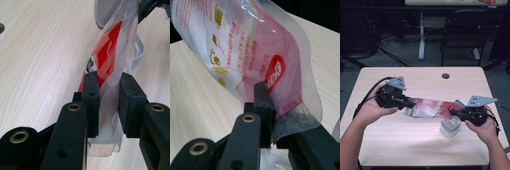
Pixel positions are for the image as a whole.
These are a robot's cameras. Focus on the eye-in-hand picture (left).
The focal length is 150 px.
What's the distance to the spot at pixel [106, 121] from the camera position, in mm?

about 105 mm

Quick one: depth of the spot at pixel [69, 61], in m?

about 0.393 m

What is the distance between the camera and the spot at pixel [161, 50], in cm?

about 39.4 cm

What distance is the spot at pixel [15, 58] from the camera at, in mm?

about 404 mm

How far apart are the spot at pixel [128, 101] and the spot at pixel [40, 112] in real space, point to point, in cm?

about 29.0 cm

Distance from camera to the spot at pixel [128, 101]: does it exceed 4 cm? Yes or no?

yes

